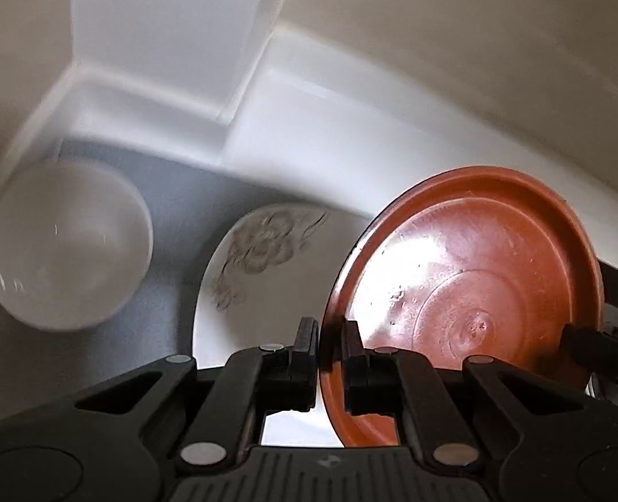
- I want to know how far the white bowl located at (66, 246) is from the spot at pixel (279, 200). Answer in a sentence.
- The estimated distance from the spot at pixel (279, 200) to the white bowl located at (66, 246) is 19 centimeters.
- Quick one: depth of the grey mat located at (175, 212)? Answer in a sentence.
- The z-distance from the camera to the grey mat located at (175, 212) is 34 centimeters.
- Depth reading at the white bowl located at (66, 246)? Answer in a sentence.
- From where the picture was taken, the white bowl located at (66, 246) is about 25 centimeters away.
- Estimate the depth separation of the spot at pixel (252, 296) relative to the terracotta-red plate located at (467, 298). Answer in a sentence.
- The additional distance from the camera to the spot at pixel (252, 296), beyond the terracotta-red plate located at (467, 298), is 14 centimeters.
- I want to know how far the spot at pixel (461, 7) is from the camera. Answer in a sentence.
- The camera sees the spot at pixel (461, 7) at a depth of 36 centimeters.
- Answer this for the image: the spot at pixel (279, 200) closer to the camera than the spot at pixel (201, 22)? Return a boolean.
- False
